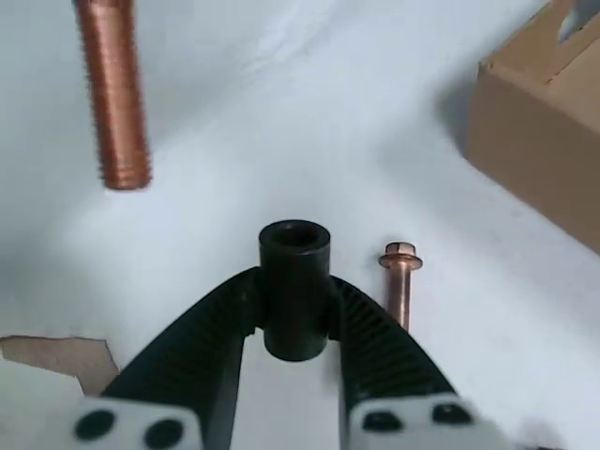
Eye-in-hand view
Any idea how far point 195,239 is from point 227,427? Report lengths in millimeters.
154 mm
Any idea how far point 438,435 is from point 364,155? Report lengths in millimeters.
187 mm
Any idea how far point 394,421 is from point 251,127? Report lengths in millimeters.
220 mm
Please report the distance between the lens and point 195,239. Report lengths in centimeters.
23.6 cm
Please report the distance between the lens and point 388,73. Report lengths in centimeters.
26.8 cm
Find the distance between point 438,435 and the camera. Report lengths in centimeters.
7.2 cm
